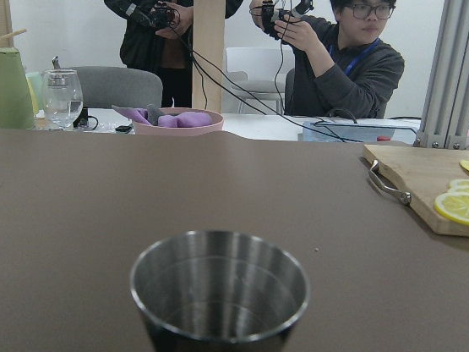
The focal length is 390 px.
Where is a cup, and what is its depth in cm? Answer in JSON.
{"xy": [211, 290], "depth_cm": 12.7}
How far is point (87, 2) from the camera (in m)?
2.38
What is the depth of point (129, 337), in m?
0.24
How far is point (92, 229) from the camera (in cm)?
36.0
